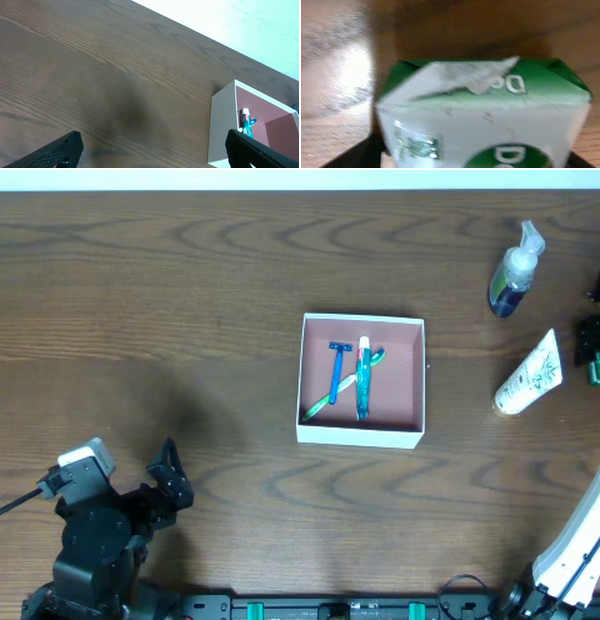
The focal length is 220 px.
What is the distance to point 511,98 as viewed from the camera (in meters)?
0.051

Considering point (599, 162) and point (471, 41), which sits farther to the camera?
point (599, 162)

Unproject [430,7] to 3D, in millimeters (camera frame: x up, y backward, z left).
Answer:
(22, -65, 6)

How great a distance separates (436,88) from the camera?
0.054 m

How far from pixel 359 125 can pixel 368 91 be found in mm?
18

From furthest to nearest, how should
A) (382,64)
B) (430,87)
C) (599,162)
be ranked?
1. (599,162)
2. (382,64)
3. (430,87)

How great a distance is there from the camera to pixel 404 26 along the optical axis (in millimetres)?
68

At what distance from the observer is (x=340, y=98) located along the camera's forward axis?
8.4cm

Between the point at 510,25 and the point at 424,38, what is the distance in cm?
2.7

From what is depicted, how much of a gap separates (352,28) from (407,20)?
0.057ft

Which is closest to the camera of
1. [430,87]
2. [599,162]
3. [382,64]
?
[430,87]

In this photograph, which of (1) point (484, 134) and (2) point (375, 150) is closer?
(1) point (484, 134)

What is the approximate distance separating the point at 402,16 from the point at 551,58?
0.050 meters

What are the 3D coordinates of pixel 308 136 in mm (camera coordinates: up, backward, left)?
(-21, -95, 59)

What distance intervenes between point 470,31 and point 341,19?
1.55 inches

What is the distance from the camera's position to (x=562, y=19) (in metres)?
0.066

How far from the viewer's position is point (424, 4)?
0.064m

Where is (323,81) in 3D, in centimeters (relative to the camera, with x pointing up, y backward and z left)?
(0.1, -8.0, 4.5)

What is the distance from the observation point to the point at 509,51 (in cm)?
7.2

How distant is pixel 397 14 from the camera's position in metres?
0.066

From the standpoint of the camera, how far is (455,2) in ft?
0.209

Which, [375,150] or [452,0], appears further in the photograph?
[375,150]
